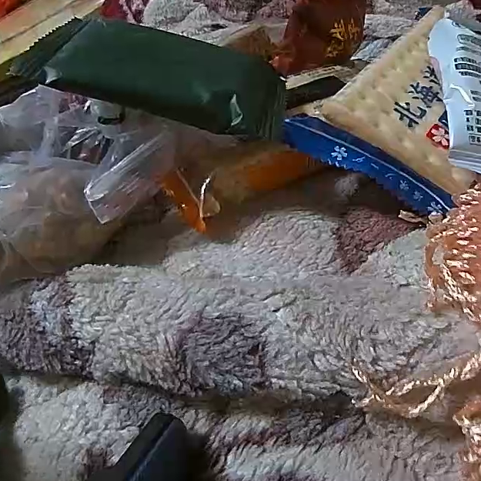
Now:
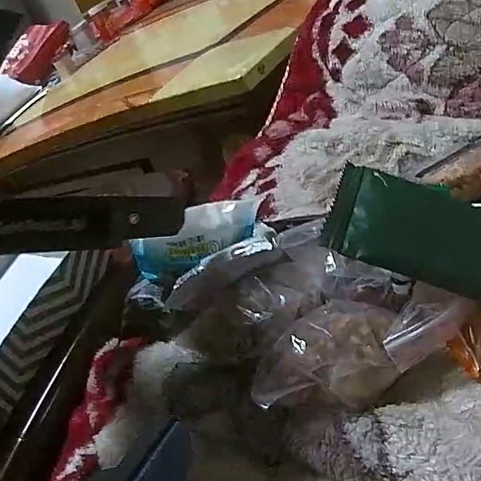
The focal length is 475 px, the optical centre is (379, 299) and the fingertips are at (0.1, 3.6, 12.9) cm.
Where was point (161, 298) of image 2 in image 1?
out of view
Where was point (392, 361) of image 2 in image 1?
[92, 210]
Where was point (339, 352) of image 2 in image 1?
[31, 205]
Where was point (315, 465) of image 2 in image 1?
[3, 352]
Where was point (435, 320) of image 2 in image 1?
[140, 151]
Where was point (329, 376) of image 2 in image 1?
[13, 232]
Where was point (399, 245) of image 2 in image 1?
[99, 69]
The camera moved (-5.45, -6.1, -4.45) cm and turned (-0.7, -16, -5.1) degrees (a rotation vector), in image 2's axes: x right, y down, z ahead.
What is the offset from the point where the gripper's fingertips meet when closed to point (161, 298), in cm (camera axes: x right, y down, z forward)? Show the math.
Same point in image 1: out of view, so can't triangulate
Depth ≈ 25.0 cm
Right of the camera ≈ -12.4 cm
Down from the camera ≈ -0.1 cm
Offset = (right, down, depth) - fingertips = (-12.4, -0.1, 25.0) - (0.1, 3.6, 12.9) = (-12.5, -3.7, 12.1) cm
Between the fingers? no
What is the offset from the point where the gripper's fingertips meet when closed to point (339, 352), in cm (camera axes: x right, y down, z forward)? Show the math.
Same point in image 1: (31, 205)
Lens distortion: too large to triangulate
Depth ≈ 18.8 cm
Right of the camera = (x - centre x) * depth / focal length = (339 - 379) * 18.8 / 475 = -1.6 cm
Down from the camera = (y - centre y) * depth / focal length = (352 - 299) * 18.8 / 475 = 2.1 cm
Offset = (right, down, depth) - fingertips = (-1.6, 2.1, 18.8) - (0.1, 3.6, 12.9) = (-1.7, -1.5, 5.9) cm
Between the fingers? no
